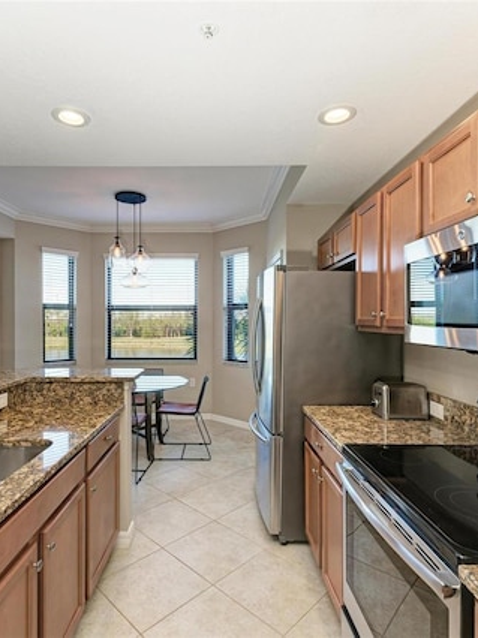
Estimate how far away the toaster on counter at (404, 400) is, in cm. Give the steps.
Endpoints: (371, 400), (428, 400)
True span ≈ 32.4 cm
Span in pixels = 428 − 371 = 57 px
Focal length ≈ 380 px
Depth = focal length × true span ÷ span in pixels = 380 × 32.4 ÷ 57 = 216.0 cm
